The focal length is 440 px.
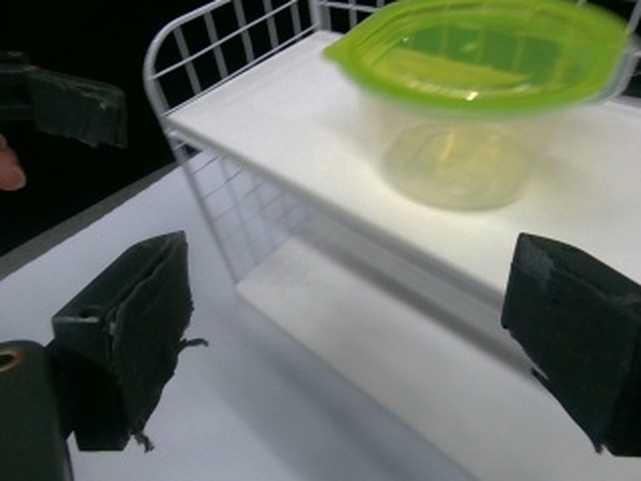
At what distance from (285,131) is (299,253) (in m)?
0.20

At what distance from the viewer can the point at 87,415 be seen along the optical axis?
6.7 centimetres

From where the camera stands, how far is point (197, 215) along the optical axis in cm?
51.4

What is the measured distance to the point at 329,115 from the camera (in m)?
0.26

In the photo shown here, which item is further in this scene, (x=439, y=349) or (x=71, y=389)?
(x=439, y=349)

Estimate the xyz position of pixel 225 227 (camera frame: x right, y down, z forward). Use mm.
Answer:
(-109, -15, 495)

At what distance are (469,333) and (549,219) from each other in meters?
0.19

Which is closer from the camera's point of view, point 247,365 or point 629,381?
point 629,381

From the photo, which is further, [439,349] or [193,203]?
[193,203]

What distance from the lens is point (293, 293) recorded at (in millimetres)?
405

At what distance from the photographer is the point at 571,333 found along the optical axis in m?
0.08

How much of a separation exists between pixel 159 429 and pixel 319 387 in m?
0.13

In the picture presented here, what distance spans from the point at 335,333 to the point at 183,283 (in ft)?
0.97

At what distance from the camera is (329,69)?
0.30 metres

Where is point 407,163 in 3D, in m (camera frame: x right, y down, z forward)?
(0.044, -0.039, 0.222)

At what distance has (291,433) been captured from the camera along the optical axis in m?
0.33

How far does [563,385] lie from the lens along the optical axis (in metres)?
0.08
